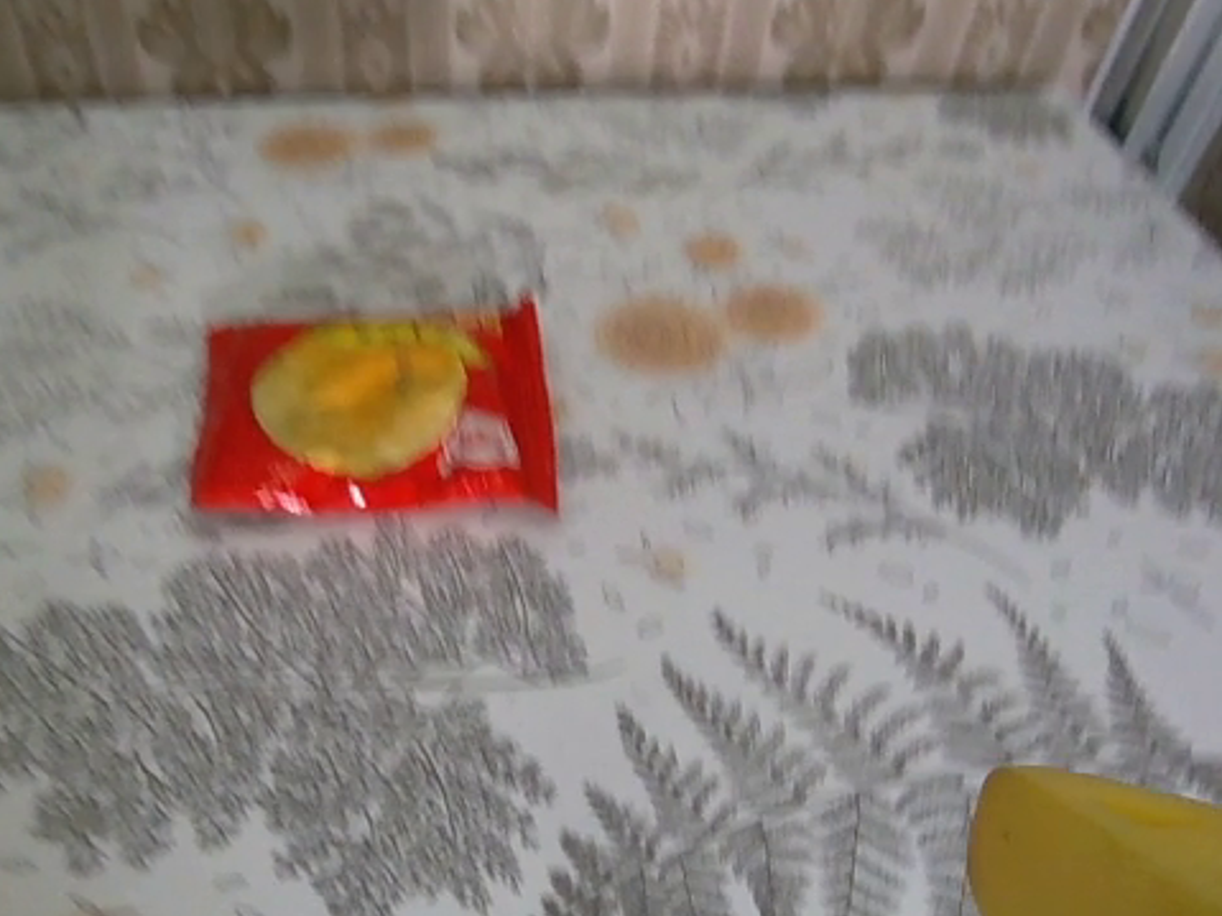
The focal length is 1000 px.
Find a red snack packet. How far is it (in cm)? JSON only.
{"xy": [373, 414], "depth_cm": 27.8}
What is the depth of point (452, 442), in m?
0.273
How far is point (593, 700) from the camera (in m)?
0.234
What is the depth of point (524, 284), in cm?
34.9
